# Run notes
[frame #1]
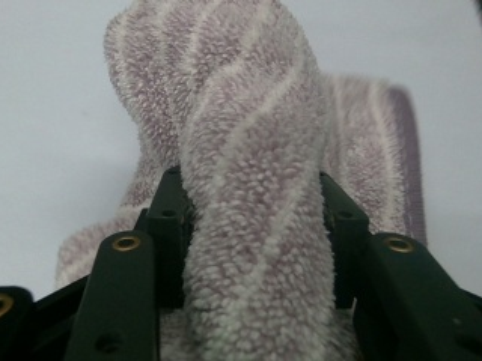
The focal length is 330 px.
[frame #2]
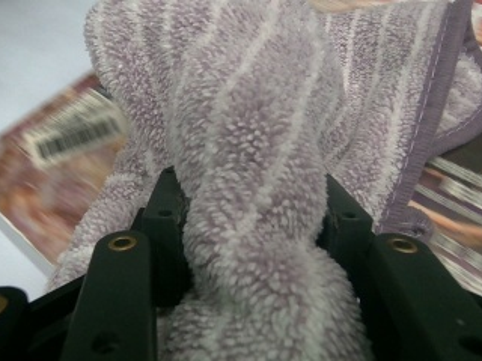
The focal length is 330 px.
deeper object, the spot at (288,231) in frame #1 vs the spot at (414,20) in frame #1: The spot at (414,20) in frame #1.
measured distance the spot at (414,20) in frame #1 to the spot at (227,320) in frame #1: 22.5 centimeters.
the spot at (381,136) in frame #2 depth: 10.6 centimeters.
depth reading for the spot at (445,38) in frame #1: 20.3 centimeters.
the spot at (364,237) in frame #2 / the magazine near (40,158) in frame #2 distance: 11.7 centimeters.
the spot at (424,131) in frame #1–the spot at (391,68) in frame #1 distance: 4.5 centimeters.
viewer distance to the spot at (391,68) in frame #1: 18.8 centimeters.
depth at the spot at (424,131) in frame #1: 16.7 centimeters.
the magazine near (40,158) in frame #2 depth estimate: 12.0 centimeters.
